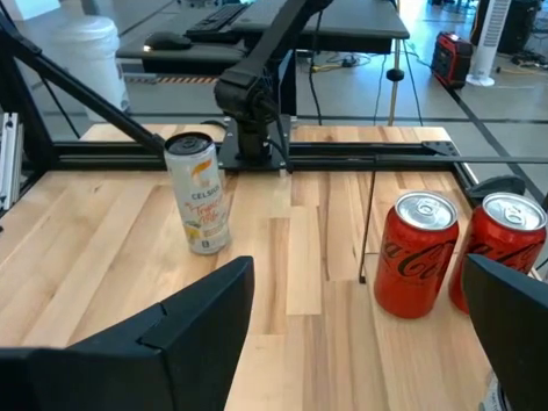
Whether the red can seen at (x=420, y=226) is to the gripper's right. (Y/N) Y.
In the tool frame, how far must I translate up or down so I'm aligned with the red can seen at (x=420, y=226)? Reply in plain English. In the gripper's frame, the vertical correction needed to align with the red can seen at (x=420, y=226) is 7 cm down.
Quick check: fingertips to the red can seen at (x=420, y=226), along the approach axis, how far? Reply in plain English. The forward offset of the red can seen at (x=420, y=226) from the gripper's fingertips along the tool axis is 19 cm.
